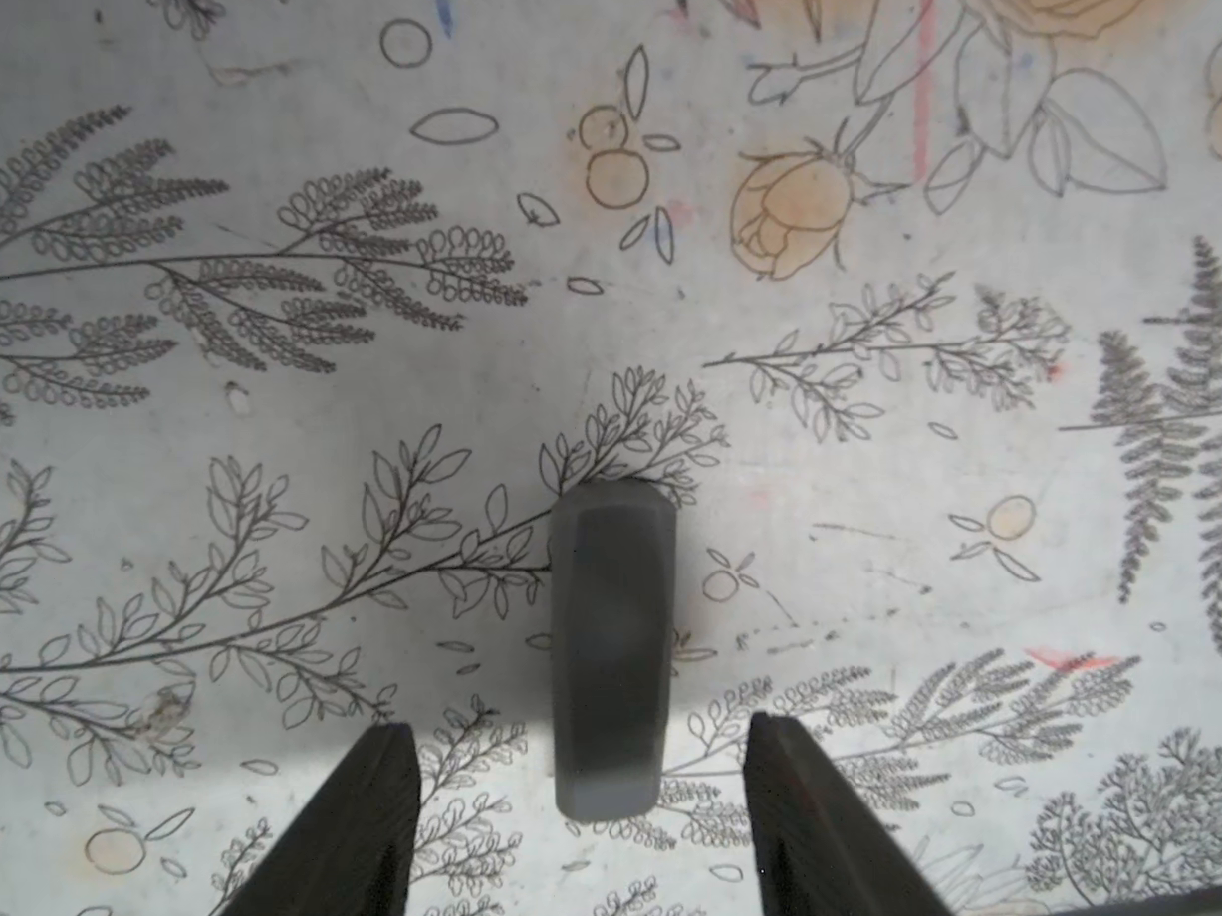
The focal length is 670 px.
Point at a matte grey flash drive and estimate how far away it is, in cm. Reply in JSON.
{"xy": [615, 519], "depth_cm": 10.0}
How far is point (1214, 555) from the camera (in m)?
0.12
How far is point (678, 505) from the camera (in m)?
0.11
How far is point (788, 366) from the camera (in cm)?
10.3
